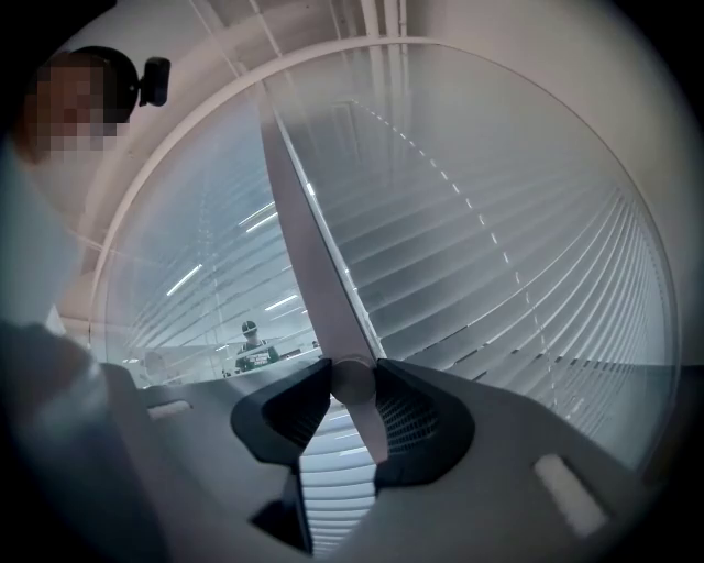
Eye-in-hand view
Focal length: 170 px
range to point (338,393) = 97 millimetres
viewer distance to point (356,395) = 97 millimetres
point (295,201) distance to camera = 125 millimetres
